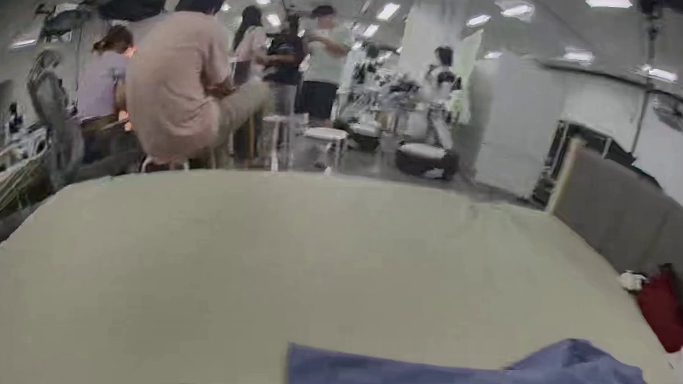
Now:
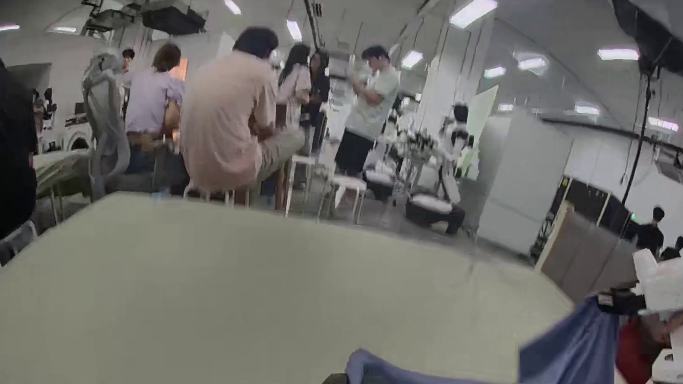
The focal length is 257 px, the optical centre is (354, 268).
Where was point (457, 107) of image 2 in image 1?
[440, 50]
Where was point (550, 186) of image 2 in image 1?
[548, 128]
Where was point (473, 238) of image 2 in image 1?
[471, 184]
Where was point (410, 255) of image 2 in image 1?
[399, 200]
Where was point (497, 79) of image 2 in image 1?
[481, 25]
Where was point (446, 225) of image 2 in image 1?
[441, 172]
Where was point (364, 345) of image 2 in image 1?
[328, 339]
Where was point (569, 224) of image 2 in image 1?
[582, 160]
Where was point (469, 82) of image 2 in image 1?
[451, 30]
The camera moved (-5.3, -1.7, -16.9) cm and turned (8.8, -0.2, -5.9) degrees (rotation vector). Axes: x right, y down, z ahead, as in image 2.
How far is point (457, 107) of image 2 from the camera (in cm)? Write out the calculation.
Same point in image 1: (440, 50)
Lens distortion: too large to triangulate
Depth by eye ≈ 241.1 cm
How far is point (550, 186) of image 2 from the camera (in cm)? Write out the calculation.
Same point in image 1: (548, 128)
Lens distortion: too large to triangulate
Depth by eye ≈ 260.5 cm
